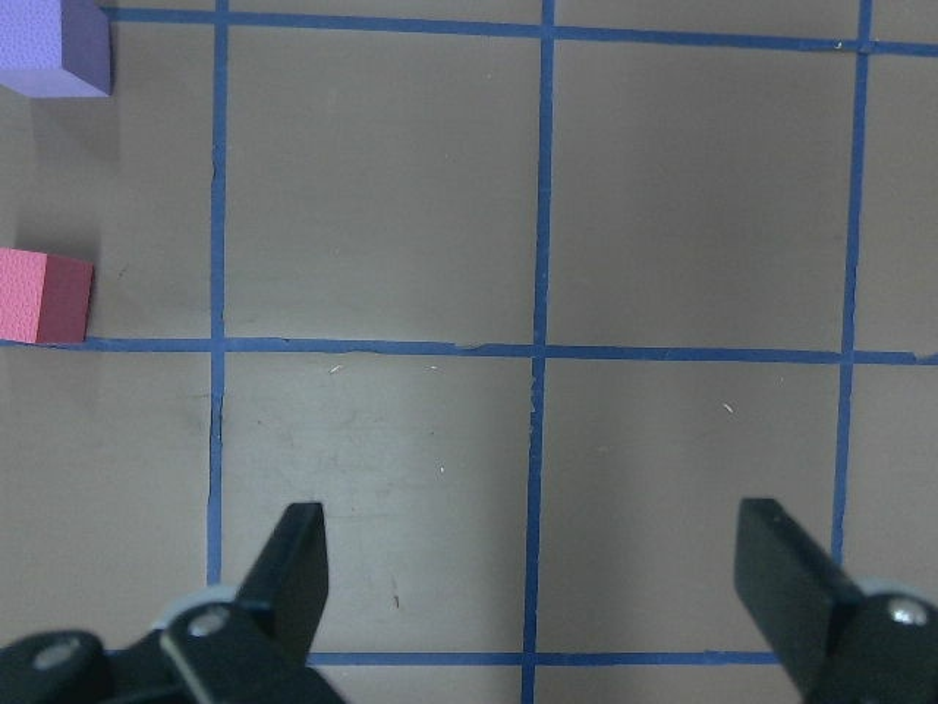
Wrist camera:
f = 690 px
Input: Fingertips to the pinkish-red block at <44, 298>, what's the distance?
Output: Roughly 0.421 meters
